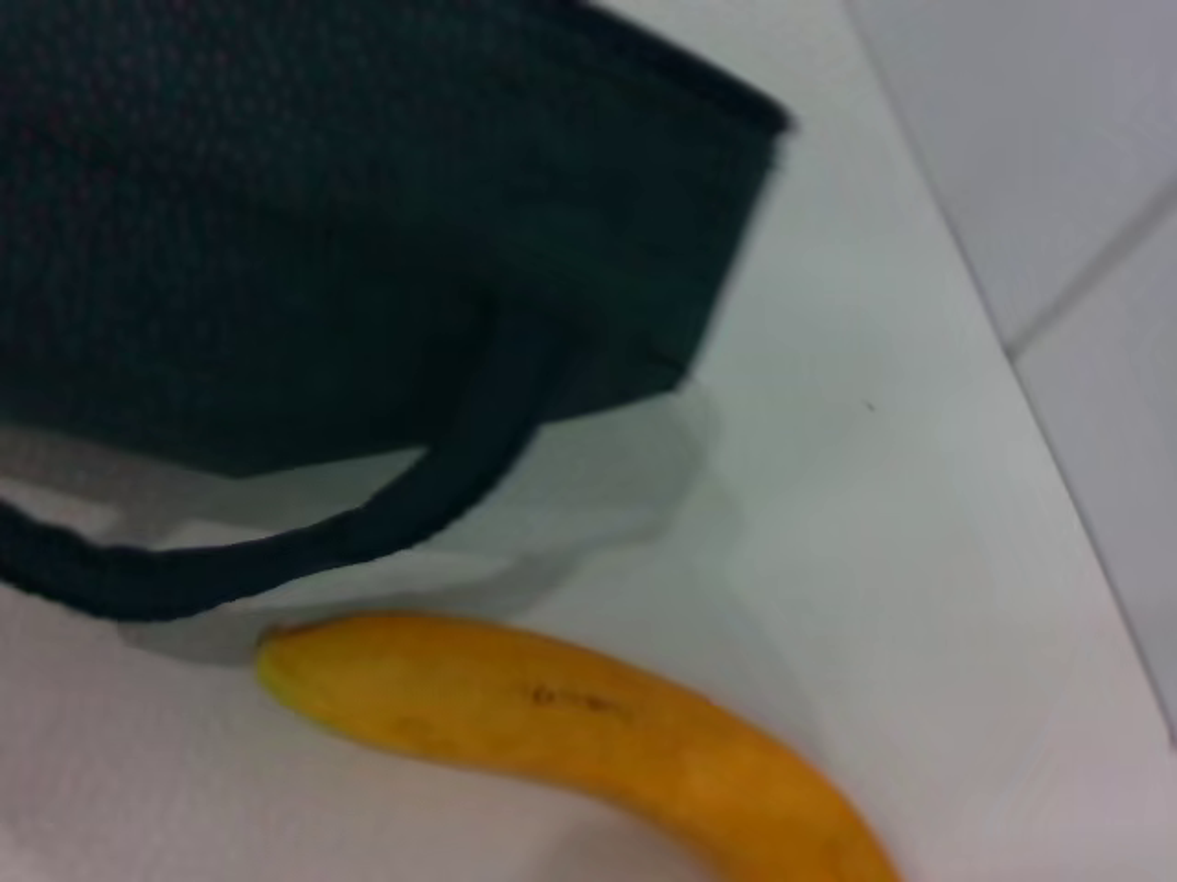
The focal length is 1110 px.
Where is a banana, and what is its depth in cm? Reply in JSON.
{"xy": [431, 688], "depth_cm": 27.1}
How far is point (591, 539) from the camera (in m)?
0.325
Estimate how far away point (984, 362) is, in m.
0.423
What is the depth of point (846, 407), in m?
0.388
